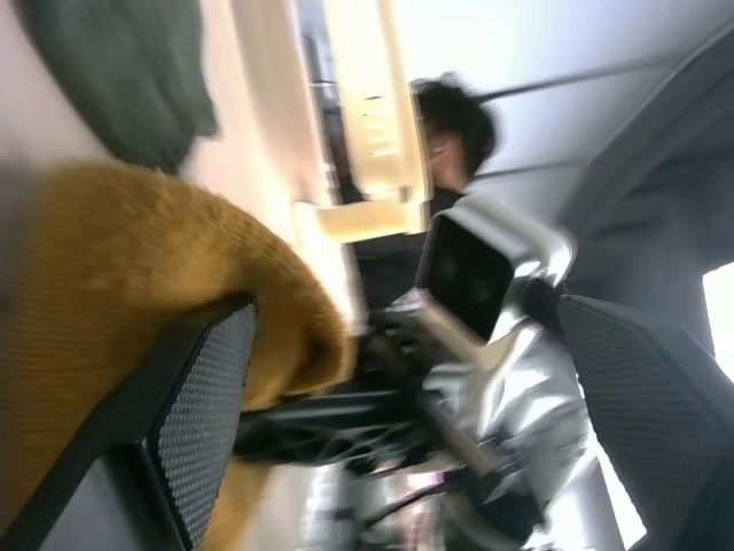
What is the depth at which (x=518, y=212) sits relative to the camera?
16.1 cm

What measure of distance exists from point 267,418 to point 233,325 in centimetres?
5.3

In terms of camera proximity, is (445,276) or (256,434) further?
(445,276)

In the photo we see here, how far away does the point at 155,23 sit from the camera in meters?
0.15

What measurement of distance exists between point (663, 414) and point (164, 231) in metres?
0.09

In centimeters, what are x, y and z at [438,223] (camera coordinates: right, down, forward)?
(2.7, -2.1, 17.2)

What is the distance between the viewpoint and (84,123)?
11.8 centimetres

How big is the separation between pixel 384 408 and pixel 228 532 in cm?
6.2

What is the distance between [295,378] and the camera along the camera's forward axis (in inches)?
4.91

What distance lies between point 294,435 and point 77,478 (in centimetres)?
8.6

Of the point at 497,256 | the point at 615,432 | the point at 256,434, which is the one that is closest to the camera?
the point at 615,432

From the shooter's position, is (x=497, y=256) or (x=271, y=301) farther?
(x=497, y=256)

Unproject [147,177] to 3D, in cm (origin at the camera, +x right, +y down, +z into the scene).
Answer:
(-4.0, -1.8, 8.1)

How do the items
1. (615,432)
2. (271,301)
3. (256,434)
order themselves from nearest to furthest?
1. (615,432)
2. (271,301)
3. (256,434)

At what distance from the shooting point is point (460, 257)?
0.17m

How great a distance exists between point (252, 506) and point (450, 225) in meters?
0.11

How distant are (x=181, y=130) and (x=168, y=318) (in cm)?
10.5

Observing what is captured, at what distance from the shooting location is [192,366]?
68 mm

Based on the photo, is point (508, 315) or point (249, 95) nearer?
point (508, 315)

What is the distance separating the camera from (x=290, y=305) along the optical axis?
4.34 inches

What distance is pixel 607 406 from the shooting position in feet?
0.26

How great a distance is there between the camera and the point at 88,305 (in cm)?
7.7

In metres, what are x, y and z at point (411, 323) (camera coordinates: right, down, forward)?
(0.018, 0.019, 0.184)
